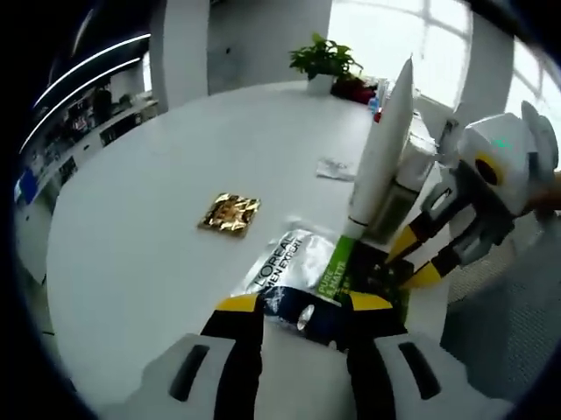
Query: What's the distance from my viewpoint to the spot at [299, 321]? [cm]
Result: 14 cm
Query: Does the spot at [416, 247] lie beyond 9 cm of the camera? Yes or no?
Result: yes
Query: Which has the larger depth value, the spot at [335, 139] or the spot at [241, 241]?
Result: the spot at [335, 139]
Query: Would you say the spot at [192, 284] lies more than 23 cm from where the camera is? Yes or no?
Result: no
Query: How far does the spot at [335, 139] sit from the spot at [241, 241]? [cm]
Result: 32 cm
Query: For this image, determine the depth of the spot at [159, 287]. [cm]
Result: 14 cm
